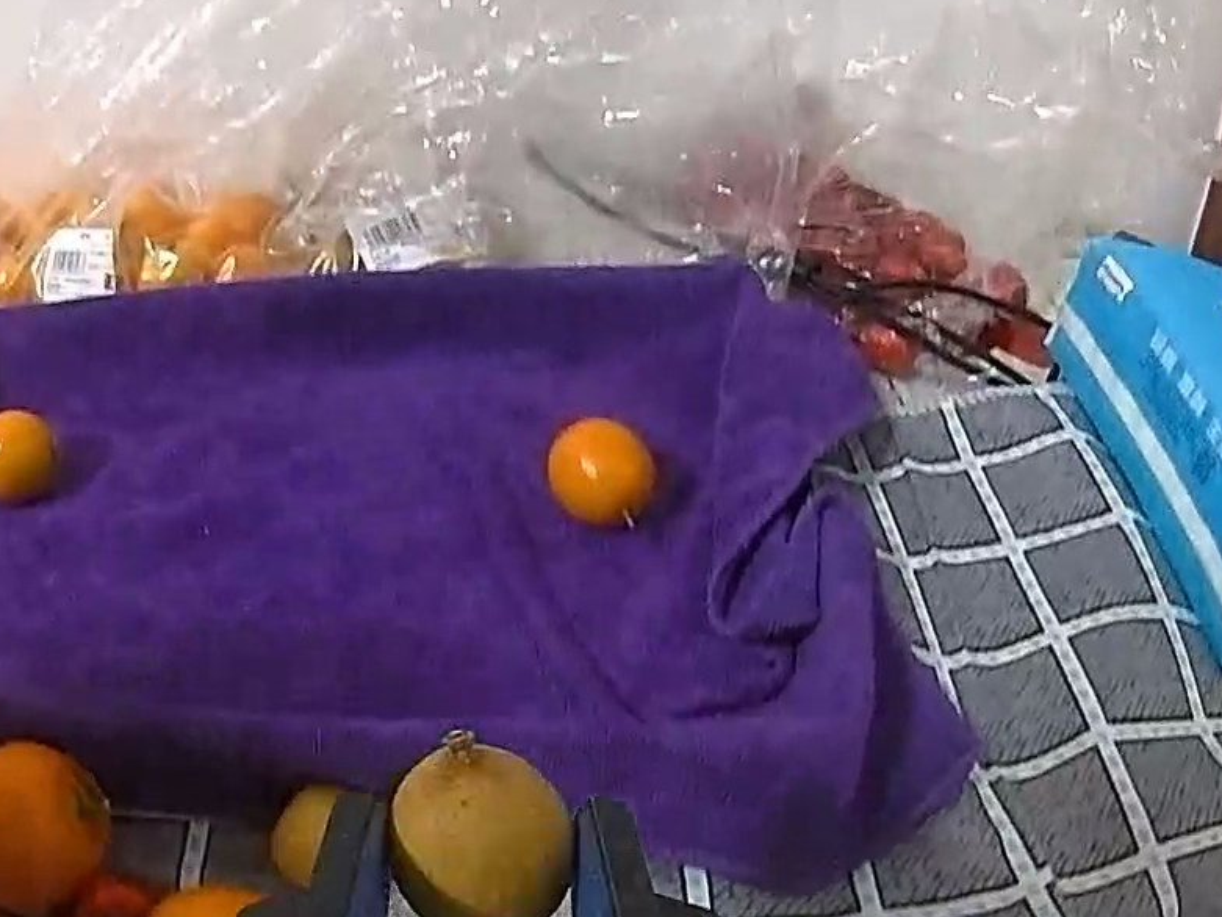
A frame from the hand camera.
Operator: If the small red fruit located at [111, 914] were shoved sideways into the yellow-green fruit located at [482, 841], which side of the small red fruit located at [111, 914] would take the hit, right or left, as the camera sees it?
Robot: right
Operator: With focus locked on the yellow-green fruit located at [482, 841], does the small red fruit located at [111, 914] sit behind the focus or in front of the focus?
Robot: behind the focus
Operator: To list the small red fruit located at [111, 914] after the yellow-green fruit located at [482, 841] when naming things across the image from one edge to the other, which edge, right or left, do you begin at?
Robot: right
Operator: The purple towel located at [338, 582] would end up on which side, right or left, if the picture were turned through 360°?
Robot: left
